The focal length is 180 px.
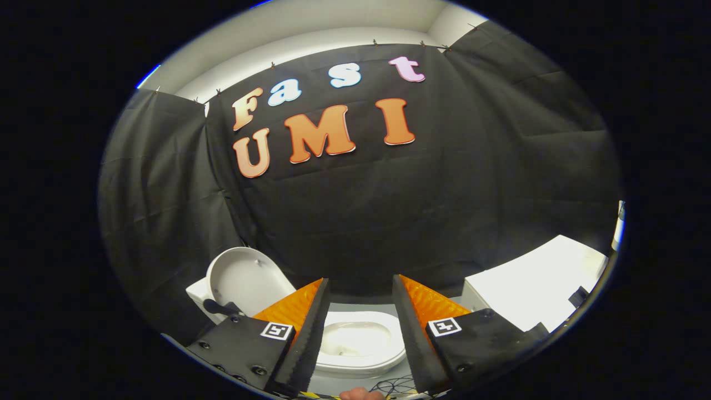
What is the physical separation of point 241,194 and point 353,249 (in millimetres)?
1000

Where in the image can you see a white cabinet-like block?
[533, 289]

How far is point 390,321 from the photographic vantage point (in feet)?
1.70

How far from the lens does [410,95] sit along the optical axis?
85.9 cm

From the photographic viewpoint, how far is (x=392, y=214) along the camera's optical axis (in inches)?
42.14

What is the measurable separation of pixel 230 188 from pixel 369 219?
114.0cm

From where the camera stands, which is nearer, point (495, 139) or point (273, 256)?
point (495, 139)

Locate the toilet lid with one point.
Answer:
(244,281)

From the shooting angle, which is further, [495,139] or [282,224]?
[282,224]

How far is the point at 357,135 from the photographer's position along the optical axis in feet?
3.16

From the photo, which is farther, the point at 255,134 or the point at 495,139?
the point at 255,134

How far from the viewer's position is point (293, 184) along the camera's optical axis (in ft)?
3.62

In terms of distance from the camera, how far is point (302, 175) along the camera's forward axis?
42.41 inches

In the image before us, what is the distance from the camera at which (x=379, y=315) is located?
56.6 cm

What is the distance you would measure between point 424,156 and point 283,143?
2.909 feet

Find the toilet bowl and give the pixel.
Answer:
(358,346)

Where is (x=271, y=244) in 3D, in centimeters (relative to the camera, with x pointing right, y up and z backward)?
(-72.6, -38.1, -129.1)

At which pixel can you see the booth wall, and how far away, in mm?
(389, 211), 1067 mm

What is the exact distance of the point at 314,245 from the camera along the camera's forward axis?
121.9 cm

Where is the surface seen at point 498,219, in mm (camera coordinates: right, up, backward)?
(940, -128, -944)

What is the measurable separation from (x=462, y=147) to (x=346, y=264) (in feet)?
3.87
